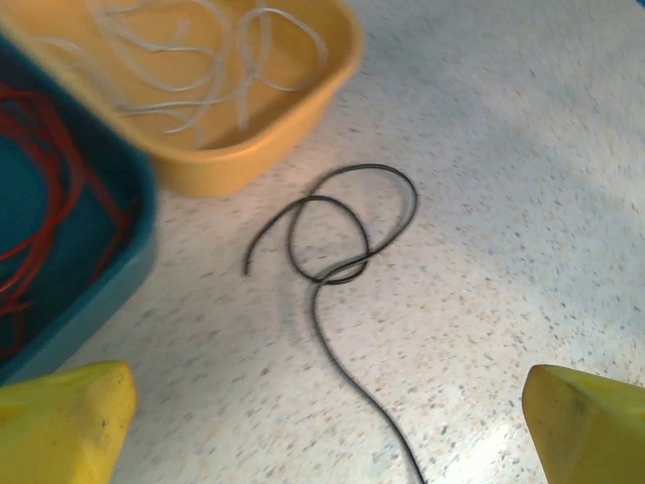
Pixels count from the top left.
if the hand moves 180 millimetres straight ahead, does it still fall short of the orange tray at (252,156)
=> No.
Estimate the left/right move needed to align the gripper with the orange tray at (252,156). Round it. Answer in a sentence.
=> Relative to the jaws, the side-to-side position of the orange tray at (252,156) is 0.04 metres left.
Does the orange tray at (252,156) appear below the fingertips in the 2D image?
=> No.
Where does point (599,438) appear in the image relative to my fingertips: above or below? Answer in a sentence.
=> In the image, point (599,438) is below the fingertips.
